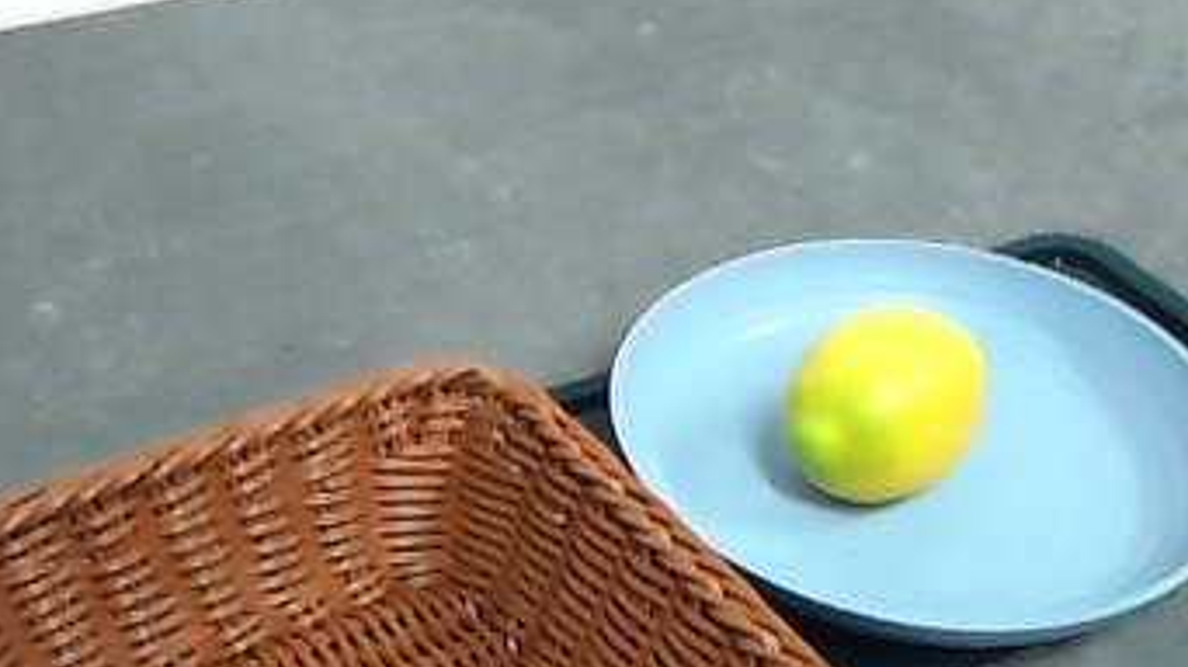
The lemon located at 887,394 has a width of 0.069 m.
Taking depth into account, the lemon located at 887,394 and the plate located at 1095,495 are 0.089 m apart.
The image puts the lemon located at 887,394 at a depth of 0.471 m.
